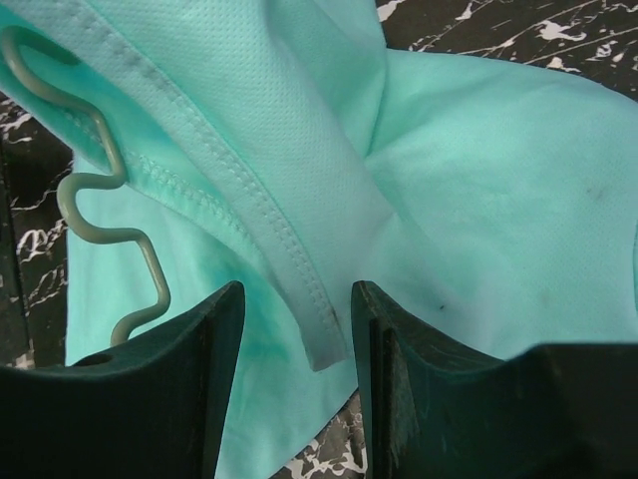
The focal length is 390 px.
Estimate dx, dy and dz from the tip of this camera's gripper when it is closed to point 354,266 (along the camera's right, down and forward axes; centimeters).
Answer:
(2.2, -0.7, 1.4)

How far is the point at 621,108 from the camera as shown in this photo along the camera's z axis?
16.0 cm

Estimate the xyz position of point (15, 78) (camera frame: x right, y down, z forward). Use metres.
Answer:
(-0.091, -0.049, 0.116)

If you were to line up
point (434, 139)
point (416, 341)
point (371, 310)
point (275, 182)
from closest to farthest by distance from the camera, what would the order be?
point (416, 341)
point (371, 310)
point (275, 182)
point (434, 139)

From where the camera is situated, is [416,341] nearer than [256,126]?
Yes

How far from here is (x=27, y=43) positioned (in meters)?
0.11

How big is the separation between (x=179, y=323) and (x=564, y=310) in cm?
15.6

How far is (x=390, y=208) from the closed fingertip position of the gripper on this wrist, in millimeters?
60

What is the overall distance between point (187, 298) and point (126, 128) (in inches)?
4.88

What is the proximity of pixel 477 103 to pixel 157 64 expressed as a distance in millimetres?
145

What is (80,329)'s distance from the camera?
28.1 centimetres

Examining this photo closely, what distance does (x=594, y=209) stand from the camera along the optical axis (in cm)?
16.4

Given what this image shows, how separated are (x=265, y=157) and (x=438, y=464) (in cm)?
10.0

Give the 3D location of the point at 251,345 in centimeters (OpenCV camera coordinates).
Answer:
(-3.7, 5.6, 21.5)

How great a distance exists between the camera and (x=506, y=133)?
6.96 inches

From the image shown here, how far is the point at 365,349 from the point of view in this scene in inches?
4.88

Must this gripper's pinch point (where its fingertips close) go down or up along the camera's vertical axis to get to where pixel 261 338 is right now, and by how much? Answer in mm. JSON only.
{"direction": "down", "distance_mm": 36}

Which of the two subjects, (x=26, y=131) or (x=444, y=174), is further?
(x=26, y=131)

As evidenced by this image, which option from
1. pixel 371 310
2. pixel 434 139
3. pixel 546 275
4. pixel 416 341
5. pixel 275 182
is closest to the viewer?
pixel 416 341

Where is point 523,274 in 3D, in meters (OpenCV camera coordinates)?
(0.092, 0.014, 0.175)

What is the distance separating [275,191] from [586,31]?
0.18m

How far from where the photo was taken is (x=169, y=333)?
92 mm

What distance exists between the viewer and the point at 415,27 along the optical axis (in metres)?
0.23

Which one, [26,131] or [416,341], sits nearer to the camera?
[416,341]

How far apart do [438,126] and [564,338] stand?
11.1cm

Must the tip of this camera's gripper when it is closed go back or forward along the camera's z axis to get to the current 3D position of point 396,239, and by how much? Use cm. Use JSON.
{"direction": "forward", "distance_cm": 3.3}

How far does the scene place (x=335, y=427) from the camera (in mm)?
205
